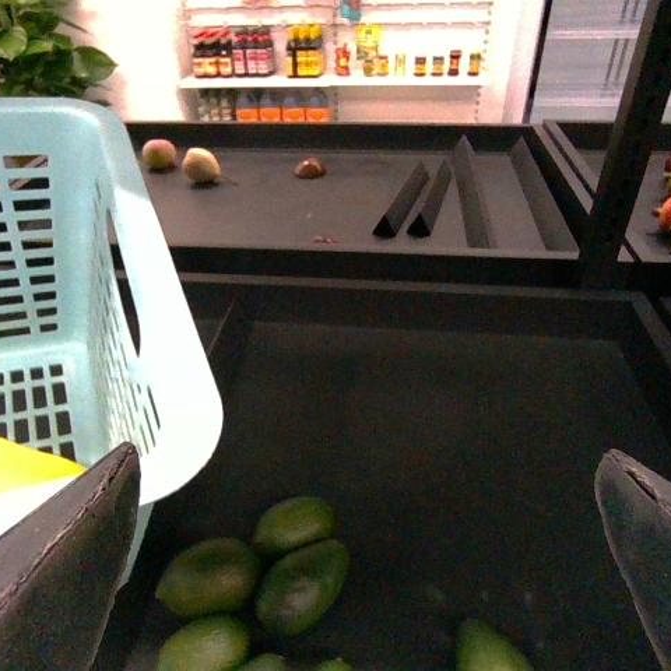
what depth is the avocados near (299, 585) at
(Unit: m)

Around 0.457 m.

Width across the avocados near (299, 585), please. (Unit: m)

It's about 0.055 m across.

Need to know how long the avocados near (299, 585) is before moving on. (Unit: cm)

Estimated 9.4 cm.

